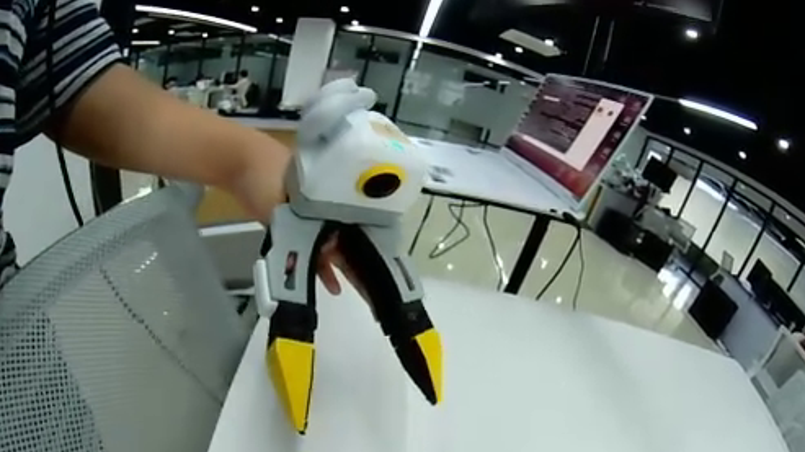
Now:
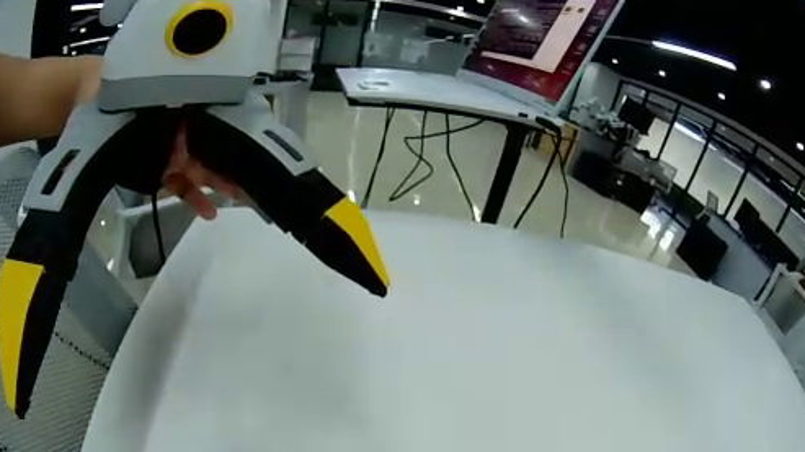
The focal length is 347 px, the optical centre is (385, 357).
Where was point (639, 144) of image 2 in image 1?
[660, 202]
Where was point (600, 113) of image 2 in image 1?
[625, 170]
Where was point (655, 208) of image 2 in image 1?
[672, 266]
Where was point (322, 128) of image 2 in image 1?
hidden
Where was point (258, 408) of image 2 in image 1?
[360, 426]
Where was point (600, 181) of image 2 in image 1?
[620, 239]
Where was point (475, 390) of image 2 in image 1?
[501, 427]
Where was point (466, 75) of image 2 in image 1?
[507, 154]
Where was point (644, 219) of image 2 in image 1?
[660, 277]
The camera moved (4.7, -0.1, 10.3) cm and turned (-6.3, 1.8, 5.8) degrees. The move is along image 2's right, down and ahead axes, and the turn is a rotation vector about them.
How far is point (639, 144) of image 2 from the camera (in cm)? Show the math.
Same point in image 1: (660, 202)
Lens distortion: too large to triangulate
Estimated depth ≈ 333.6 cm
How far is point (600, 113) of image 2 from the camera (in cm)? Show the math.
Same point in image 1: (625, 170)
Lens distortion: too large to triangulate
Estimated depth ≈ 343.3 cm
